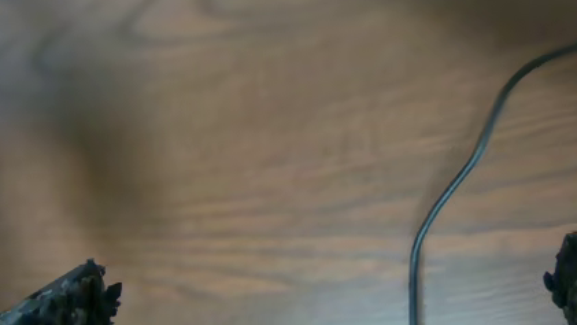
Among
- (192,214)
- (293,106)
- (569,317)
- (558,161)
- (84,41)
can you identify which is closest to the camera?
(569,317)

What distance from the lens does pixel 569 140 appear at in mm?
269

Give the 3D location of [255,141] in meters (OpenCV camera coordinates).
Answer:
(-0.025, -0.017, 0.355)

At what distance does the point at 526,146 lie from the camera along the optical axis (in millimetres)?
278

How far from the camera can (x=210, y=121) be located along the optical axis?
37.3cm

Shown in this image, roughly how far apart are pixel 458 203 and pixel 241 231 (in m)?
0.16

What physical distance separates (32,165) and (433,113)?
0.38 meters

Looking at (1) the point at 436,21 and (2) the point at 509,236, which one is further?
(1) the point at 436,21

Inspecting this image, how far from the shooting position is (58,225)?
426 millimetres

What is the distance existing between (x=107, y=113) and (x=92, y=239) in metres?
0.11

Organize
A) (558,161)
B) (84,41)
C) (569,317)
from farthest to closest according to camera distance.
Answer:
1. (84,41)
2. (558,161)
3. (569,317)

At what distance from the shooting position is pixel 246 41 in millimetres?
367

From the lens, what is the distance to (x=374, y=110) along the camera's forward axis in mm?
320

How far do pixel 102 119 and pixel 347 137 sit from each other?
23.6 cm

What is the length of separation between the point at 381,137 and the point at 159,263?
0.21m

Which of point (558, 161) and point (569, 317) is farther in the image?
point (558, 161)

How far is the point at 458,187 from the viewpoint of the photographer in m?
0.29

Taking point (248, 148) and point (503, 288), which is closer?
point (503, 288)

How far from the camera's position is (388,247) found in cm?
30.8

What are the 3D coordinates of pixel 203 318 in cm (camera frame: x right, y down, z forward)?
(-6.5, 12.0, 35.9)

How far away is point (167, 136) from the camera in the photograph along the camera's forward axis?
15.28 inches

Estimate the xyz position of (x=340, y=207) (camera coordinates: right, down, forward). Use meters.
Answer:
(0.038, 0.032, 0.324)

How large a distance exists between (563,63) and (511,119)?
0.160 ft
